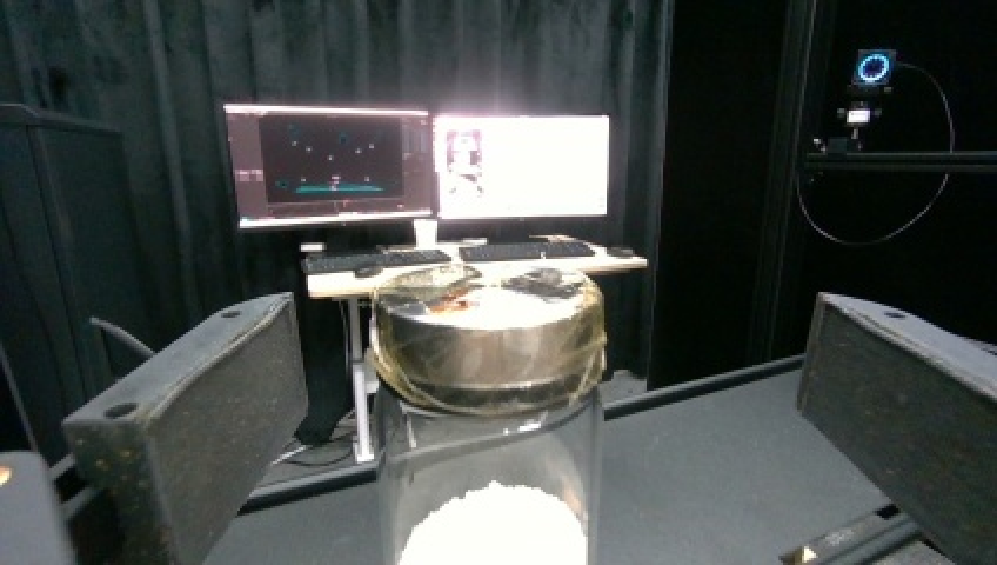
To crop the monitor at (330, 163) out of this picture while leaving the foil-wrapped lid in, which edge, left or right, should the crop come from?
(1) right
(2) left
(2) left
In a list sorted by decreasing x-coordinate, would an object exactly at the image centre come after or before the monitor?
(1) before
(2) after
(1) before
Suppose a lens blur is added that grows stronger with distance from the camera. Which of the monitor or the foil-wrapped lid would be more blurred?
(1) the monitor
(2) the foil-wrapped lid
(1) the monitor
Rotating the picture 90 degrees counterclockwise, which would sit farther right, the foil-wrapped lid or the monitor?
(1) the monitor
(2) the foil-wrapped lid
(2) the foil-wrapped lid
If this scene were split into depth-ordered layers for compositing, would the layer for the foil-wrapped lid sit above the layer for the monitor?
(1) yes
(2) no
(1) yes
